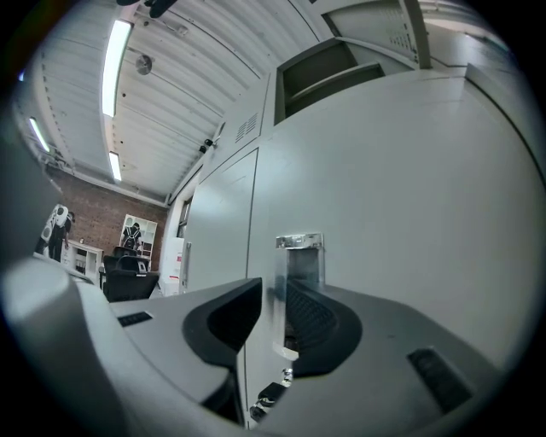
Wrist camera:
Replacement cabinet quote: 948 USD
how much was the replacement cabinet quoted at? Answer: It was quoted at 948 USD.
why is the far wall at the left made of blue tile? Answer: It isn't blue tile, that far wall is reddish-brown brick.
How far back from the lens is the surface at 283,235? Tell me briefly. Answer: Somewhere near 4.9 inches.
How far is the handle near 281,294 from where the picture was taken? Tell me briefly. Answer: Depth: 4.7 inches.
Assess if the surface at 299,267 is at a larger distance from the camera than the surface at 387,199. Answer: yep
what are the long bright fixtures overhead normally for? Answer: They're for lighting the room.
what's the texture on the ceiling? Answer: It's corrugated, with ridges running along the panels.
